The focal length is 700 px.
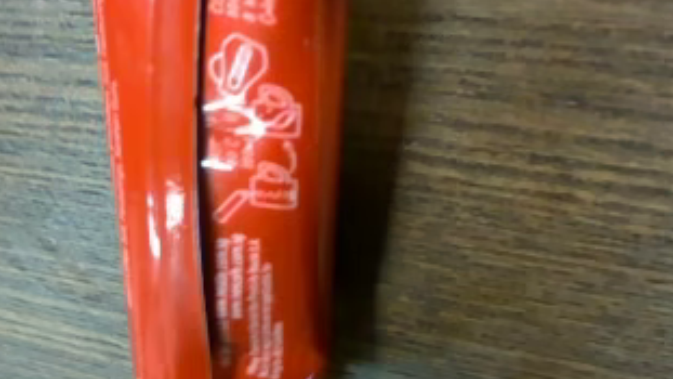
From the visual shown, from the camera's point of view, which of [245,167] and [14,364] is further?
[14,364]

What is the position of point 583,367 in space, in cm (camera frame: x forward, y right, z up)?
(8.4, 2.9, -2.1)

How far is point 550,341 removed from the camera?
0.273 feet

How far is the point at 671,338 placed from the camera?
78mm

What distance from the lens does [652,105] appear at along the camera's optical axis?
6.7 centimetres

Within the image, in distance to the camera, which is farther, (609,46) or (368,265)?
(368,265)

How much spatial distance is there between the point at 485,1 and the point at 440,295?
3.5 cm

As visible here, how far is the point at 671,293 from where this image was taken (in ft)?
0.248

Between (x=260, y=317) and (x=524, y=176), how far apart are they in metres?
0.033

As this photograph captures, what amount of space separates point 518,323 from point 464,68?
32 mm

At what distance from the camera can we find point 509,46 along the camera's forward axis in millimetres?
69

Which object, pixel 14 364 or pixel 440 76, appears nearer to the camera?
pixel 440 76

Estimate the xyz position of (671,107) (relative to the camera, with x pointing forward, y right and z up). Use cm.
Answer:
(6.7, 3.1, 0.8)

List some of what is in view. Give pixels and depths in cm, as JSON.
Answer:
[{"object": "red bar", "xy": [221, 135], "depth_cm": 6.9}]

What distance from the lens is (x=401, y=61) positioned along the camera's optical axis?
0.073 metres

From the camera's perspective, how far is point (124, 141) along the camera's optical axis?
0.247 ft

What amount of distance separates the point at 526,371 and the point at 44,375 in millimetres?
82

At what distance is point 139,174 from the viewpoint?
0.075 meters
